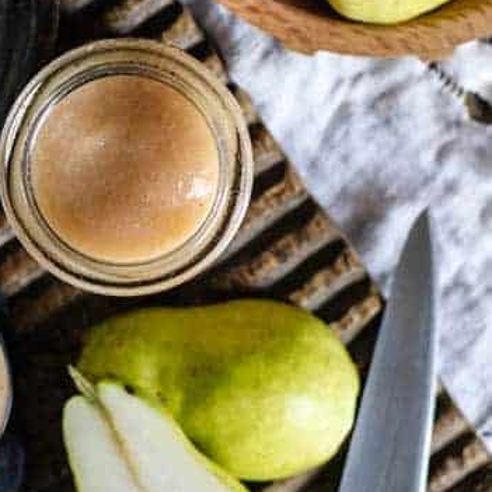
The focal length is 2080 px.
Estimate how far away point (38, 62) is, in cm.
75.7
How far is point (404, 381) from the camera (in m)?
0.749
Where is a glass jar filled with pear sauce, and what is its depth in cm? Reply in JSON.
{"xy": [124, 166], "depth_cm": 72.7}
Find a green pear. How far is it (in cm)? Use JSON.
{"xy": [236, 380], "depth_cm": 73.2}
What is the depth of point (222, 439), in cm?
73.7
